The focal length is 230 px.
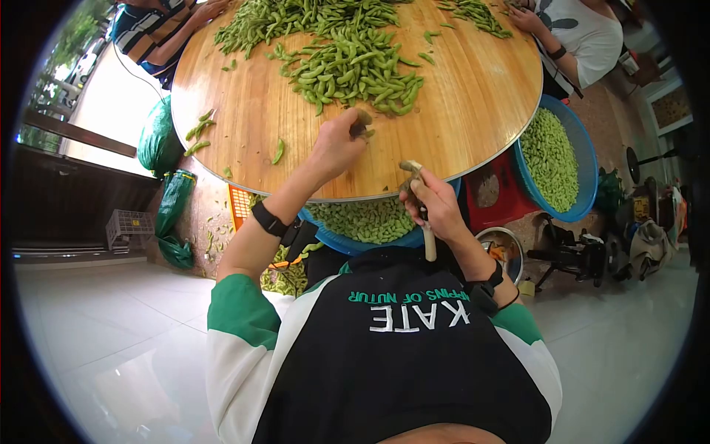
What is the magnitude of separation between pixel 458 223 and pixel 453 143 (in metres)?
0.165

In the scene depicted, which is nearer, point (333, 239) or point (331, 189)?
point (331, 189)

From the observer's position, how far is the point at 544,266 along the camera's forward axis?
3.518ft

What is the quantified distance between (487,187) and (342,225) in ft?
3.099

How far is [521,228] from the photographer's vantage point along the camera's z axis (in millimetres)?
1091

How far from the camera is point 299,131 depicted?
401 millimetres

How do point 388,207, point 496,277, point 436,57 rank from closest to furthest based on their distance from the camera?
1. point 496,277
2. point 436,57
3. point 388,207

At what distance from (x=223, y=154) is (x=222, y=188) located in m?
1.018

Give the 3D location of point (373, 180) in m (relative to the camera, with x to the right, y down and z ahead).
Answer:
(0.026, -0.057, 0.386)

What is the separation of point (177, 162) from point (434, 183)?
5.922 feet

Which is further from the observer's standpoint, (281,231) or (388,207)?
(388,207)

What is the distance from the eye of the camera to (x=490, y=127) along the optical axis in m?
0.376

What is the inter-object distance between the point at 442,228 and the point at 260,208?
10.36 inches

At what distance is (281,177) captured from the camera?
1.311 ft

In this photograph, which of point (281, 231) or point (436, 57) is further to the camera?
point (436, 57)

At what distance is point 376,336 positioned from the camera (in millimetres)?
198

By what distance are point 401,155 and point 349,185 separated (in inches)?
4.17

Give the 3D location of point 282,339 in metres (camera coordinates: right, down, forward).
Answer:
(-0.072, 0.119, 0.184)

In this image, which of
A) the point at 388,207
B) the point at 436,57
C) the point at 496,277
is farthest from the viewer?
the point at 388,207

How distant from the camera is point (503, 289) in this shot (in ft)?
1.046

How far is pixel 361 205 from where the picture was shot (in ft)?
1.936

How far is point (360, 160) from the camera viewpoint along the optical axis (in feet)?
1.275

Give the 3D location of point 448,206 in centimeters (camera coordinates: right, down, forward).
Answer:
(12.5, -1.1, 29.8)
